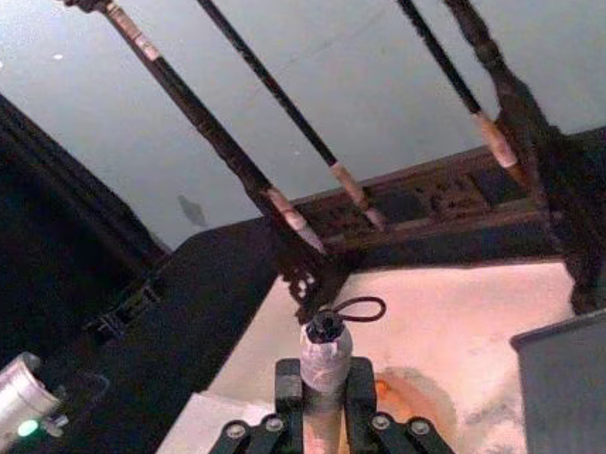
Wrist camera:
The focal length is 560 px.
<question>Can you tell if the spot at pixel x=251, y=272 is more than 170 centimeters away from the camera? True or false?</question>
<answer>False.</answer>
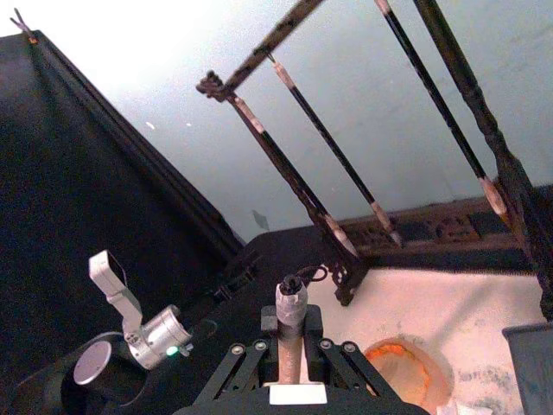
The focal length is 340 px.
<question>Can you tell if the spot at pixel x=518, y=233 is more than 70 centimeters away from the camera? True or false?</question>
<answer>False.</answer>
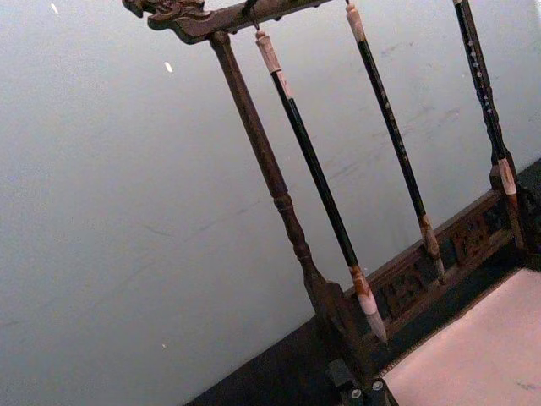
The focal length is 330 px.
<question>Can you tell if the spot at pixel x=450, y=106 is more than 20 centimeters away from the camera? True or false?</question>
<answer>True.</answer>
